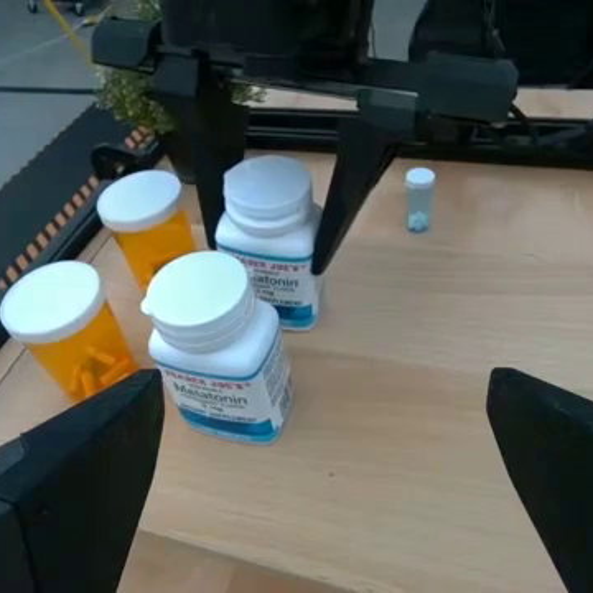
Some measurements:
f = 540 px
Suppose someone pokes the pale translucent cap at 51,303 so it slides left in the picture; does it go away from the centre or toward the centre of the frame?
away from the centre

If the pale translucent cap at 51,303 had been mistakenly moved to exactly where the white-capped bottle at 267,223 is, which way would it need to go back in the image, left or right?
left

